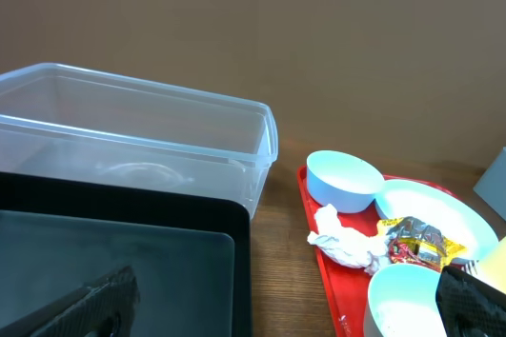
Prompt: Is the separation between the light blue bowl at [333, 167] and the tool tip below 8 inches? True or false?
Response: false

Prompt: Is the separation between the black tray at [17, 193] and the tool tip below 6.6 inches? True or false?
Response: false

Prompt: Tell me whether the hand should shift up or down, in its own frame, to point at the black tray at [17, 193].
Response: down

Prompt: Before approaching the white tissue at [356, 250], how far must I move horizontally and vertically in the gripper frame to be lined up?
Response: 2.8 inches right, 5.9 inches down

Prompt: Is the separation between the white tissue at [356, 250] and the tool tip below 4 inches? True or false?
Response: false

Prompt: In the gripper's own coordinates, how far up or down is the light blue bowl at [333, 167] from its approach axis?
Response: 5.2 inches down

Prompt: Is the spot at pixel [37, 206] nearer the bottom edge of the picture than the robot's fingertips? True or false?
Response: false

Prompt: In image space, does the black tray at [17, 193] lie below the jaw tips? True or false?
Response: false

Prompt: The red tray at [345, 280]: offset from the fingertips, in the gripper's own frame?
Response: 2.4 inches right, 7.1 inches down, 7.0 inches forward

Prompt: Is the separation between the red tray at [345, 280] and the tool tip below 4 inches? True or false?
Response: false

